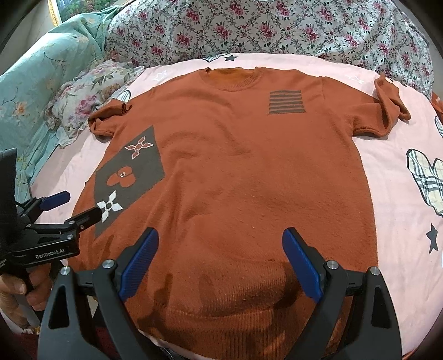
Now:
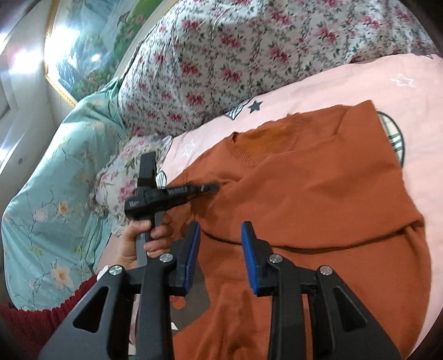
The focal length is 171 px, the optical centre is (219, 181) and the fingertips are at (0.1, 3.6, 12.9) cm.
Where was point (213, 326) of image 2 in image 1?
[167, 193]
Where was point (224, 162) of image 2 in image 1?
[195, 83]
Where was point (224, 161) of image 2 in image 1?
[195, 82]
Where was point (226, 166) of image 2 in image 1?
[196, 86]
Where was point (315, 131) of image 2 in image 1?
[273, 79]
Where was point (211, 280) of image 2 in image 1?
[167, 156]
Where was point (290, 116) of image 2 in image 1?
[257, 68]
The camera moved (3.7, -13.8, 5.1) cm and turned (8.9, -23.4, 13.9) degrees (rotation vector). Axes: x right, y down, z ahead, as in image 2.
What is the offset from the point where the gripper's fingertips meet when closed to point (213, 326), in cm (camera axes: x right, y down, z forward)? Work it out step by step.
Match in image 1: (167, 193)
Lens distortion: too large to triangulate
Estimated depth ≈ 16.2 cm
Right of the camera ≈ -0.8 cm
Down from the camera ≈ 18.8 cm
From the fingertips = (right, down, depth) - fingertips = (-0.8, 18.8, 16.2) - (0.1, 3.6, 12.9) = (-0.9, 15.2, 3.3) cm
Between the fingers? no
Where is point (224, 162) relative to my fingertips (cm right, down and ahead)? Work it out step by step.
Match in image 1: (195, 83)
Lens distortion: too large to triangulate
Estimated depth ≈ 35.1 cm
Right of the camera = (x - centre x) × depth / focal length = (224 - 219) × 35.1 / 171 = 1.0 cm
Down from the camera = (y - centre y) × depth / focal length = (162 - 181) × 35.1 / 171 = -3.9 cm
From the fingertips = (right, down, depth) - fingertips = (1.0, -3.9, 35.1) - (0.1, 3.6, 12.9) = (0.9, -7.5, 22.2) cm
Between the fingers? no
